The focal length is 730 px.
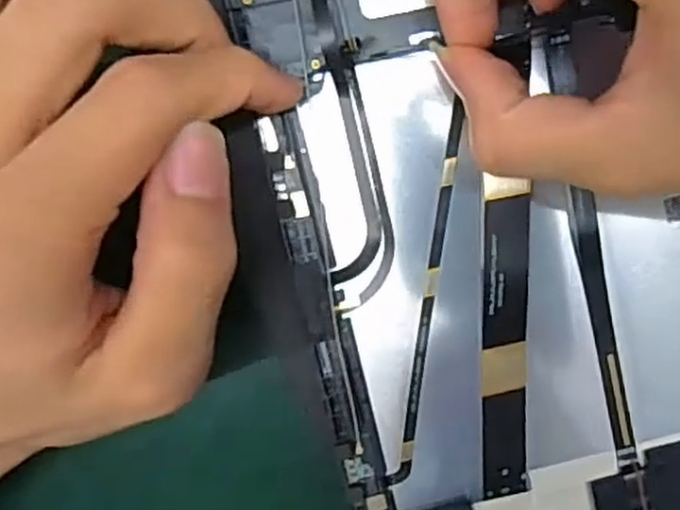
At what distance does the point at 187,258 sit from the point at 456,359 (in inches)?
3.46

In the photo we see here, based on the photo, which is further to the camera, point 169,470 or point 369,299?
point 169,470

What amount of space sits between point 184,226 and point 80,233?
2.3 centimetres

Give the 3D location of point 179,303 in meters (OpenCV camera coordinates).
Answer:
(-0.037, 0.011, 0.186)

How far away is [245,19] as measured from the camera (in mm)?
215

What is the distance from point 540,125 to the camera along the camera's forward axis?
0.177 m

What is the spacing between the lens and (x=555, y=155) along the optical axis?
178 mm

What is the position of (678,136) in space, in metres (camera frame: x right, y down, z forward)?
(0.082, -0.029, 0.164)

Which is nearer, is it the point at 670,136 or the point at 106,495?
the point at 670,136

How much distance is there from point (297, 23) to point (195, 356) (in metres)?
0.096

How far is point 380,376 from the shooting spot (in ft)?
0.749

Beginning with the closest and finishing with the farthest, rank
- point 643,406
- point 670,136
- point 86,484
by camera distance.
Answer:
point 670,136 → point 643,406 → point 86,484

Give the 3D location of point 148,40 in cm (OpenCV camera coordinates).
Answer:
(-4.3, -5.1, 18.0)

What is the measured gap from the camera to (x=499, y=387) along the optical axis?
0.738 feet

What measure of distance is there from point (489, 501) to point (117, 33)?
0.560ft

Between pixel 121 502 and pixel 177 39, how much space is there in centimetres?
16.1

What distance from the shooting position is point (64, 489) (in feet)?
0.856

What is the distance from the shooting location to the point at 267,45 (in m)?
0.215

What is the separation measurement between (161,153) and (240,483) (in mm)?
137

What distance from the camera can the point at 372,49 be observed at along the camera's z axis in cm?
21.2

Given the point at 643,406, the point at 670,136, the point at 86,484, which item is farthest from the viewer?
the point at 86,484

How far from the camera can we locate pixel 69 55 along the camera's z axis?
6.66 inches

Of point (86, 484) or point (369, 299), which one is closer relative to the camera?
point (369, 299)
